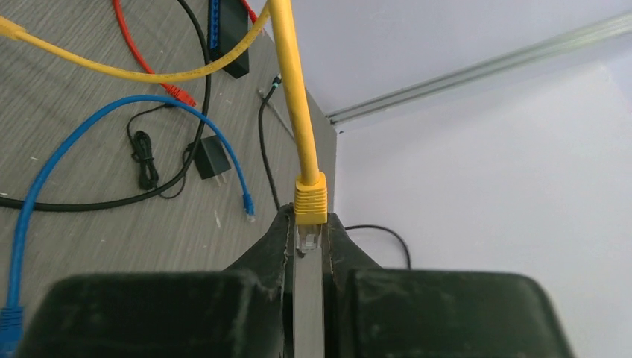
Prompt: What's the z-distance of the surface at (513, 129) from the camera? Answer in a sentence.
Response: The distance from the camera to the surface at (513, 129) is 671mm.

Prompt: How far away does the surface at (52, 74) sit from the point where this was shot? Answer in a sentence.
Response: Relative to the camera, the surface at (52, 74) sits at a depth of 283mm.

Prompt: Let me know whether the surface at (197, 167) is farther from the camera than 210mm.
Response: yes

